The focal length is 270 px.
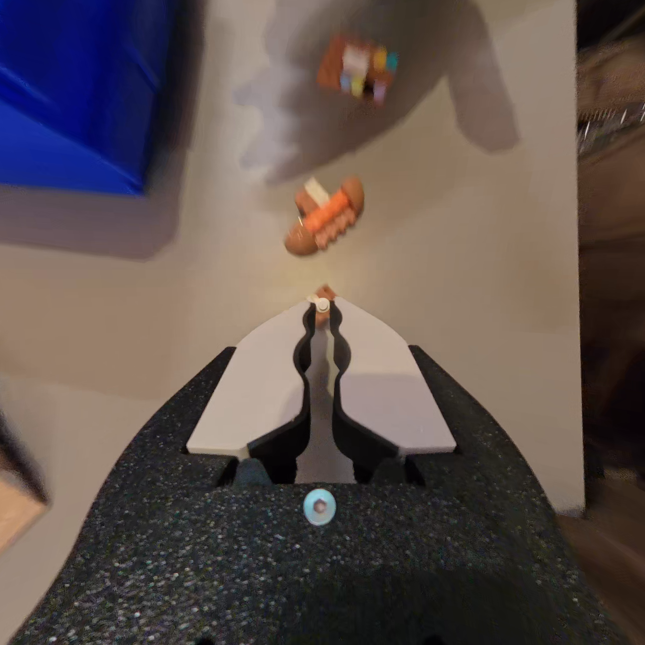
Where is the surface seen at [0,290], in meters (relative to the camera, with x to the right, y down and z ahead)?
(-0.221, -0.022, 0.186)

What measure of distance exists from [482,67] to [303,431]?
26.1cm

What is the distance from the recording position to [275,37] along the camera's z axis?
19.4cm

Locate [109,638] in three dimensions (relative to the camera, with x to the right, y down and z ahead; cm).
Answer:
(-2.9, 4.3, 3.6)

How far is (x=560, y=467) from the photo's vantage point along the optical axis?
16.3cm

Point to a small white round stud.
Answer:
(323, 307)

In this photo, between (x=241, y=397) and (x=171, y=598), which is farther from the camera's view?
(x=241, y=397)

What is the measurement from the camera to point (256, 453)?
0.07m

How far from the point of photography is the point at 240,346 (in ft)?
0.31

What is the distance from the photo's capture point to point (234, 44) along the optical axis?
0.19m

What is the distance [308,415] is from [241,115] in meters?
0.21

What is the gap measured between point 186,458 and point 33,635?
0.03 meters

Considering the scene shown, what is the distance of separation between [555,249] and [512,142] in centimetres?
7.7

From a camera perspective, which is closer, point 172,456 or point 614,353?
point 172,456

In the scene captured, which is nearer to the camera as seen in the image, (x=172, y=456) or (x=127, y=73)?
(x=172, y=456)

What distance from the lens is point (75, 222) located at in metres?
0.19

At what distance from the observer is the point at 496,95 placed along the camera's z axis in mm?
185

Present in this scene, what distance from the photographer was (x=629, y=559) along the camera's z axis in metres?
0.14
